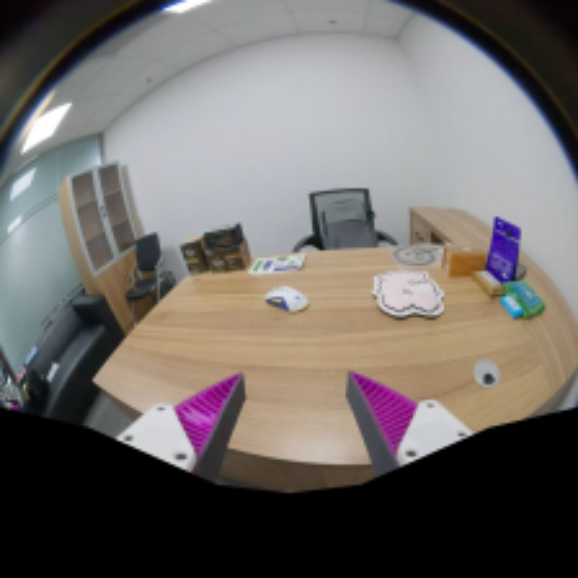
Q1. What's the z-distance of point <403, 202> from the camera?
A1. ~1601 millimeters

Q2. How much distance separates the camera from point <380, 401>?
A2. ~111 millimeters

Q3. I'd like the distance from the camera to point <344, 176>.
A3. ~1644 millimeters

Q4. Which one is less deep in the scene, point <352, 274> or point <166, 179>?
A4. point <352, 274>

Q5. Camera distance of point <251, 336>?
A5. ~509 millimeters

